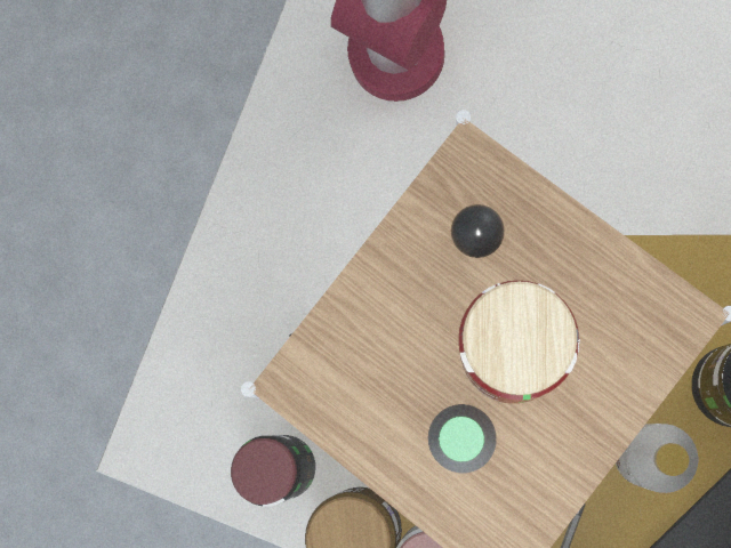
### Checking: how far is the jar at <272, 469> from my camera right now?
Around 111.4 cm

### Give me the range from the camera to the spot at <119, 537>.
Around 201.5 cm

### Quick one: depth of the bottle at <462, 438>?
Around 76.9 cm

